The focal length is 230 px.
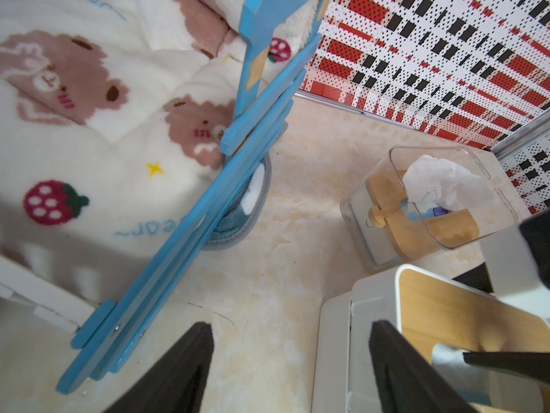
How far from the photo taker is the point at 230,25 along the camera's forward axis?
0.208 m

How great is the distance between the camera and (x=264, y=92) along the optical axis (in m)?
0.166

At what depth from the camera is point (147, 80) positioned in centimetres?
19.5

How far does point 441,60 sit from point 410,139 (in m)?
0.148

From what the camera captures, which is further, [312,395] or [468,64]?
[468,64]

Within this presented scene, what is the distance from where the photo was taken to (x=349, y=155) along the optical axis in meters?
0.395

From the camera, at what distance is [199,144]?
184mm

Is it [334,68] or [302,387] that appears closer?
[302,387]

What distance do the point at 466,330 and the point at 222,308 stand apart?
0.671 feet

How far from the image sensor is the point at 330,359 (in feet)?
0.684

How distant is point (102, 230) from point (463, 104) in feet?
2.316

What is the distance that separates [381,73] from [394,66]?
0.025 m

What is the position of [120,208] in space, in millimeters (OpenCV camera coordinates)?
(-104, 1, 165)

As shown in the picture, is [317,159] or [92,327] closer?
[92,327]

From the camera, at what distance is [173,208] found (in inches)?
6.71

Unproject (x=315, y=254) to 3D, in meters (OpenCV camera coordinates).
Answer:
(0.052, 0.056, 0.287)

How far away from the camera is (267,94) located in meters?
0.166

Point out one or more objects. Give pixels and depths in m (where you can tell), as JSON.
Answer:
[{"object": "box wall", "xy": [334, 339], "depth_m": 0.212}, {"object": "clear tissue holder", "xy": [419, 200]}]
